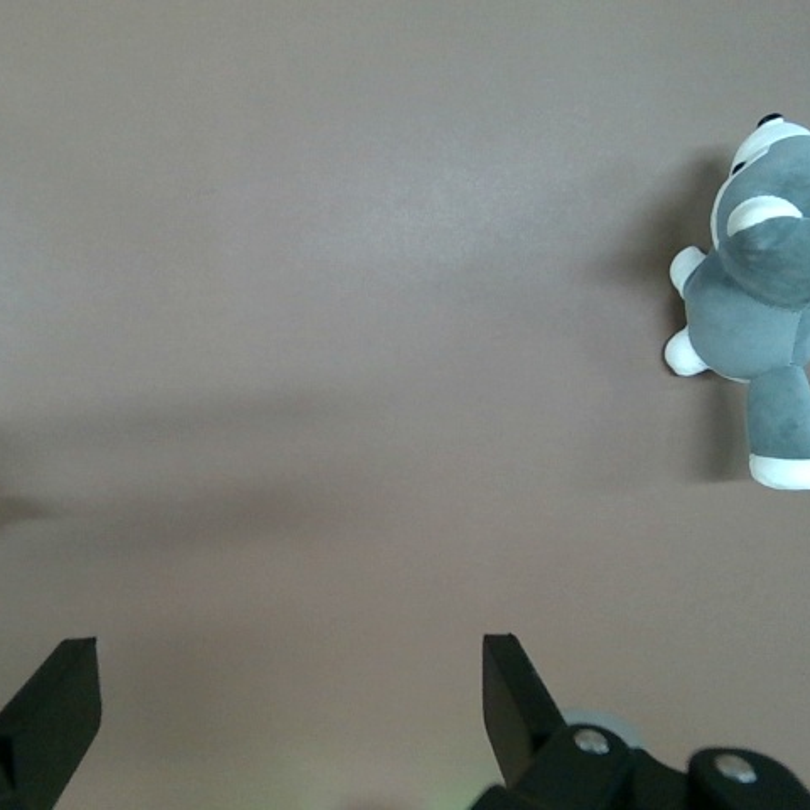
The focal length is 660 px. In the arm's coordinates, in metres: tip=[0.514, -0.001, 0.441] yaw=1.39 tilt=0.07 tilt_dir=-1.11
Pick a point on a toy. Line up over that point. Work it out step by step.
Toy: pixel (790, 252)
Going straight down, the gripper lands at: (344, 397)
Gap right in the picture ~ 0.301 m
Gap up in the picture ~ 0.115 m
Picture right, in the arm's axes = (cos(yaw), sin(yaw)) = (cos(1.39), sin(1.39)) = (0.180, 0.984)
Picture up, in the arm's axes = (-sin(yaw), cos(yaw)) = (-0.984, 0.180)
Move = gap right * picture right + gap up * picture up = 0.301 * (0.180, 0.984) + 0.115 * (-0.984, 0.180) = (-0.059, 0.317) m
New position = tip + move = (0.514, -0.001) + (-0.059, 0.317) = (0.455, 0.316) m
Distance to move = sqrt((-0.059)**2 + 0.317**2) = 0.322 m
Lined up before moving (within 0.02 m)? 0.322 >= 0.02, so no
